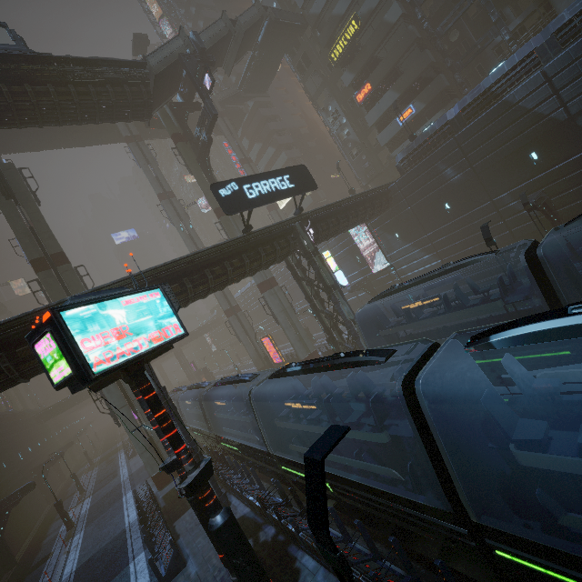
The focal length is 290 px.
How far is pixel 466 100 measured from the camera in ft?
74.4

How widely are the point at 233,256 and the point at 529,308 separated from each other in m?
14.9

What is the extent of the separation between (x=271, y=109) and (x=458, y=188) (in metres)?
42.5

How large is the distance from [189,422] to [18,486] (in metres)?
24.2

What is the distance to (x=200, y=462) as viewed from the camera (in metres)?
6.91

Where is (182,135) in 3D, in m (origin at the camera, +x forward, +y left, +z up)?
(31.22, 11.66, 16.73)

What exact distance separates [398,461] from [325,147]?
2384 inches

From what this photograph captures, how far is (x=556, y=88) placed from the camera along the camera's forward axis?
18.7m

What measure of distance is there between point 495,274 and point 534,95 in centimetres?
1330

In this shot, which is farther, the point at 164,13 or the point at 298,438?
the point at 164,13

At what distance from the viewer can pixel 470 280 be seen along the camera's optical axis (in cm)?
1219

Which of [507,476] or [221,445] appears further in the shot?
[221,445]

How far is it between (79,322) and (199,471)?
13.3ft

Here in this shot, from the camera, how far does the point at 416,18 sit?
3225cm

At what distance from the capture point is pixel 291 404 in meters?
9.45

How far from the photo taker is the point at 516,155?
21.5m

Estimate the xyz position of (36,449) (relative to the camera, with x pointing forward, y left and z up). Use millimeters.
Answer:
(44875, 39196, -24471)

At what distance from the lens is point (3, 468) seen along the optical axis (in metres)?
31.5

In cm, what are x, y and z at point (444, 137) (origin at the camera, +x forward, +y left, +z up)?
(2462, -1297, 1297)

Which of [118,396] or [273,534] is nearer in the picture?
[273,534]

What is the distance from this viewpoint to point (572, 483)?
5773mm

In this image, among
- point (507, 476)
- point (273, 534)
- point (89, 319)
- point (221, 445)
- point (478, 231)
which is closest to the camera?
point (89, 319)

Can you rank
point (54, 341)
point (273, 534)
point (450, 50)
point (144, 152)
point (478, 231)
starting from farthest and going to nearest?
point (144, 152)
point (450, 50)
point (478, 231)
point (273, 534)
point (54, 341)
